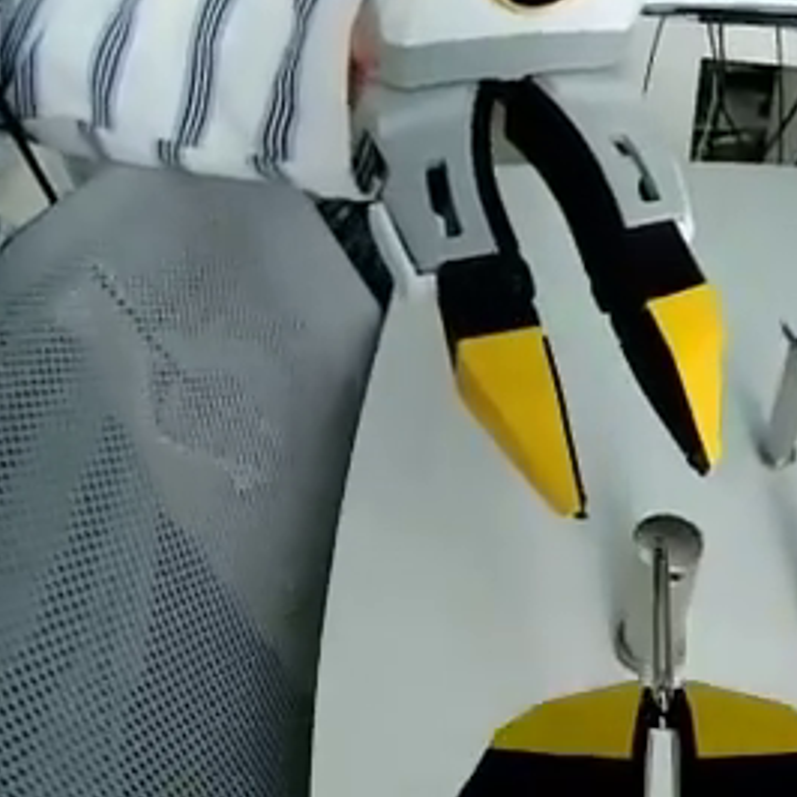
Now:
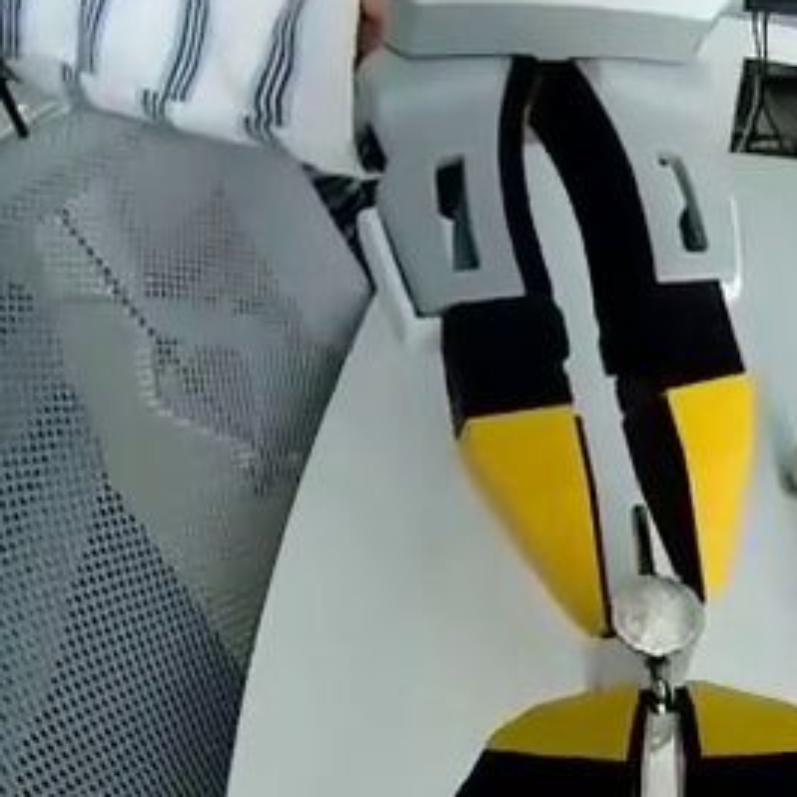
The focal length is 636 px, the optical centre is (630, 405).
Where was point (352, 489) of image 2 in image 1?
[388, 488]
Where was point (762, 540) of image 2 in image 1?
[744, 498]
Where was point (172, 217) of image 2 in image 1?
[203, 258]
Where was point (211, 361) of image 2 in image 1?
[249, 385]
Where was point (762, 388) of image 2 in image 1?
[735, 377]
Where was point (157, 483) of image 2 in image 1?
[213, 496]
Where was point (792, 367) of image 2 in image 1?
[760, 357]
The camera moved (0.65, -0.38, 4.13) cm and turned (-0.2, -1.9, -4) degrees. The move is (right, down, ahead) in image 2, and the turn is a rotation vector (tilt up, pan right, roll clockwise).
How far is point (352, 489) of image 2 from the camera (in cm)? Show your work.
Match in image 1: (388, 488)
Lens distortion: too large to triangulate
Depth ≈ 22.0 cm
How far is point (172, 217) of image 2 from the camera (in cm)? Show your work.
Match in image 1: (203, 258)
Lens distortion: too large to triangulate
Depth ≈ 20.7 cm
